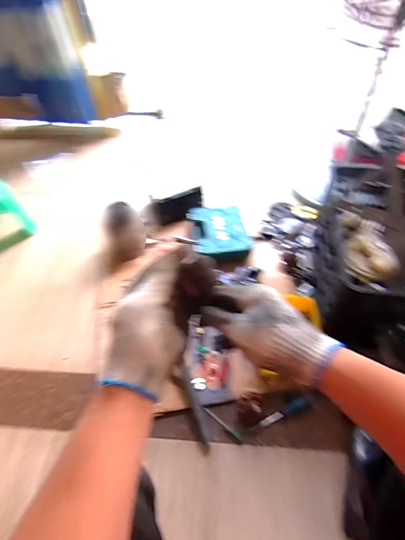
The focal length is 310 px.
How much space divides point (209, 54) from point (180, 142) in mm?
494

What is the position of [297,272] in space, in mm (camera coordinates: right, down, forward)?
(331, 8, 1083)

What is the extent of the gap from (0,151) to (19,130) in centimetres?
28.0

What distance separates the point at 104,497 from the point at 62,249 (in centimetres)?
115.4

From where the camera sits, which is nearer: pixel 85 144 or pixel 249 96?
pixel 249 96

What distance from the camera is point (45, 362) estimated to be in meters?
0.92

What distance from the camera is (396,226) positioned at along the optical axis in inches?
35.52

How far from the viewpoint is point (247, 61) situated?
61.07 inches

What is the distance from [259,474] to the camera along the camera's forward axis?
73.3cm

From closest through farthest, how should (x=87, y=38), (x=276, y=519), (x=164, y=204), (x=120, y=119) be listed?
1. (x=276, y=519)
2. (x=164, y=204)
3. (x=87, y=38)
4. (x=120, y=119)

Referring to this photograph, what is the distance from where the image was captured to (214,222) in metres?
1.17

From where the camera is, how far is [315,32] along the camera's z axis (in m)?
1.28

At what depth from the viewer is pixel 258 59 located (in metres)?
1.52

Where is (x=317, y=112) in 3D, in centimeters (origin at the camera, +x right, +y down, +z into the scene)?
(54.7, -75.2, 148.9)

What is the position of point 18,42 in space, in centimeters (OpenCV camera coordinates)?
(-80.2, -98.9, 135.8)

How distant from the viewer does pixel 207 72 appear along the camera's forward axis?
1651 millimetres

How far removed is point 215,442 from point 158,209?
828 millimetres

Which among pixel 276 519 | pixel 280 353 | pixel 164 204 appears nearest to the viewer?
pixel 280 353

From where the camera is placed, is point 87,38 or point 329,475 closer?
point 329,475

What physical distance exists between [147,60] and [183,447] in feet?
5.93

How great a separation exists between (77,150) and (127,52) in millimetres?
738

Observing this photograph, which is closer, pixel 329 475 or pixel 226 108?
pixel 329 475

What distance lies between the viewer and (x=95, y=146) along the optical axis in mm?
2037
